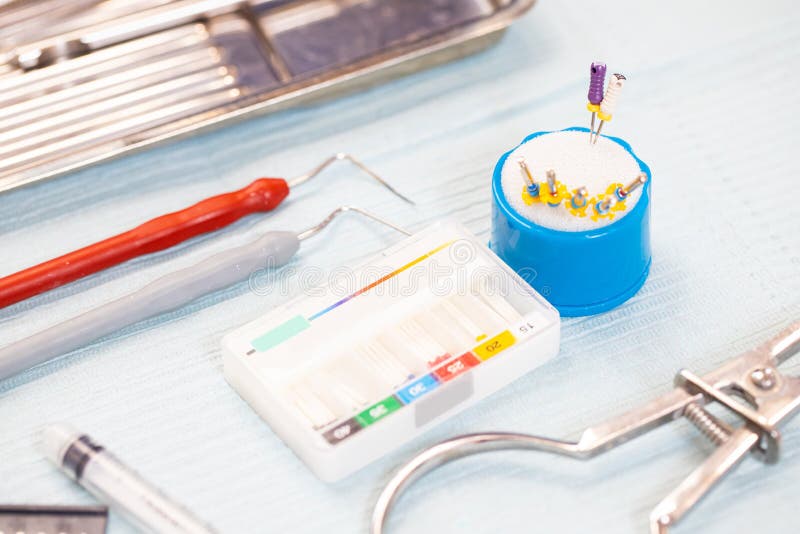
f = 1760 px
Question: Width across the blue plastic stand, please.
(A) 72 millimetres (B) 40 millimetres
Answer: (B)

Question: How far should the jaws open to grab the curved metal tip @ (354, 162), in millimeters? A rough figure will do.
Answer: 2 millimetres

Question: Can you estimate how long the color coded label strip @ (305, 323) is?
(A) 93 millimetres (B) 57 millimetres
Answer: (B)

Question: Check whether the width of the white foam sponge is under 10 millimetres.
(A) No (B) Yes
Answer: (A)

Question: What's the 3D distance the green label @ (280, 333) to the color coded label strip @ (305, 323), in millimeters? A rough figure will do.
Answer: 7 millimetres

